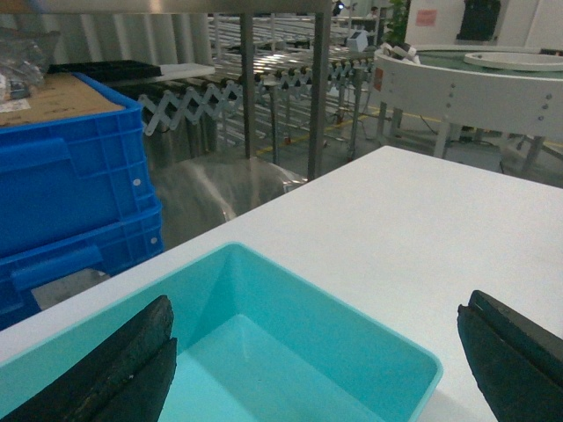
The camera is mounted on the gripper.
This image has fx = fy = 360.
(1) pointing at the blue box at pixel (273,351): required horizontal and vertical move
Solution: Roughly 0.024m to the left and 0.244m down.
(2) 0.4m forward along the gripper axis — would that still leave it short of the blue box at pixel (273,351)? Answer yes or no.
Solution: No.
